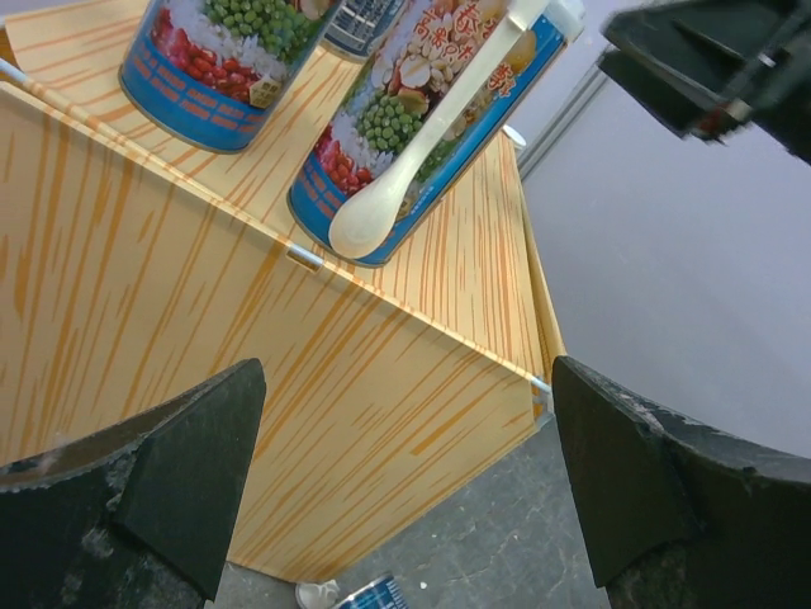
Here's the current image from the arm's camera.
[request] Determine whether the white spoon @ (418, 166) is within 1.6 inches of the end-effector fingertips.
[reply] No.
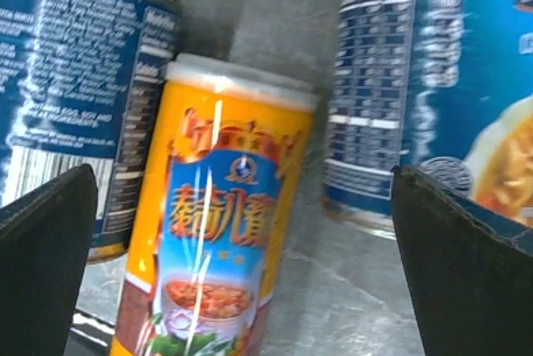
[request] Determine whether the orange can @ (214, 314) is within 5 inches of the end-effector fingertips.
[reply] Yes.
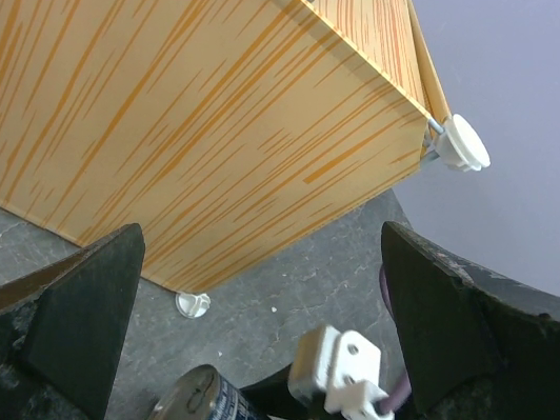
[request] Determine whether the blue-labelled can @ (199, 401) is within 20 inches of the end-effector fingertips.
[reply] Yes.
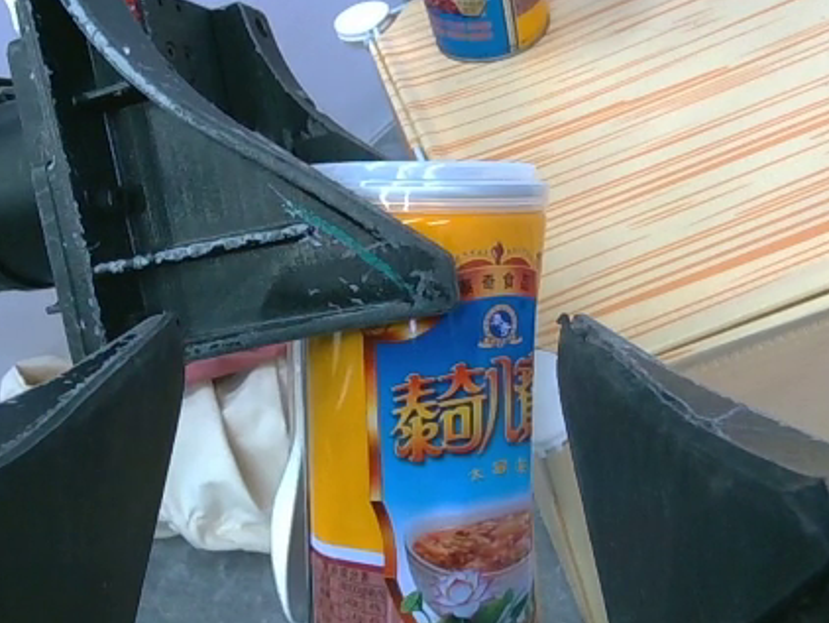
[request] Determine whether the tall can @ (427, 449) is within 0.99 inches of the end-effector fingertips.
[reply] No.
